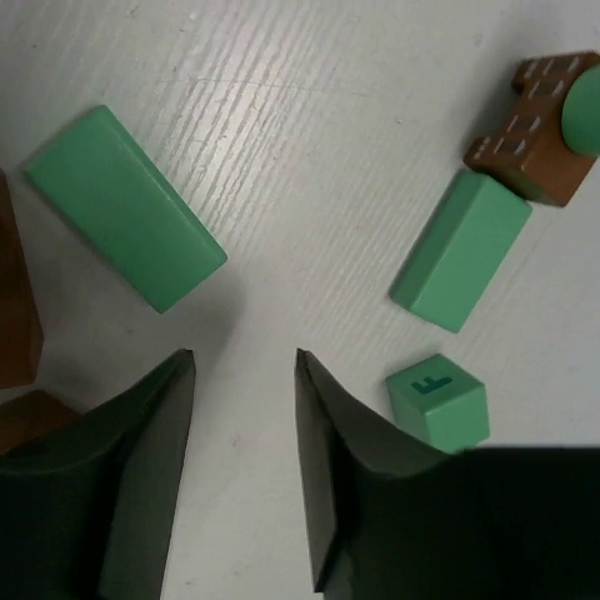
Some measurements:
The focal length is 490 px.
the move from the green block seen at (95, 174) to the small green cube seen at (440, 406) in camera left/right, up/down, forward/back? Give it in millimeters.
Right by 119 millimeters; down by 78 millimeters; forward by 53 millimeters.
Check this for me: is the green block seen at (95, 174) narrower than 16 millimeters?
No.
